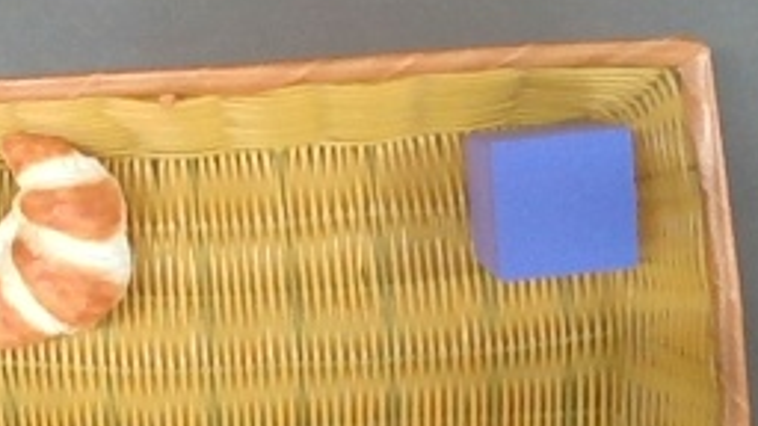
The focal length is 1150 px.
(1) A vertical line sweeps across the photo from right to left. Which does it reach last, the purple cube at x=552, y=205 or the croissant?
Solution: The croissant.
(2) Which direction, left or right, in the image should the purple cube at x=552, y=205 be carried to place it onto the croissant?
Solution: Left.
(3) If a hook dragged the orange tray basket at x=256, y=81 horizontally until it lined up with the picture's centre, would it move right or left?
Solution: Right.
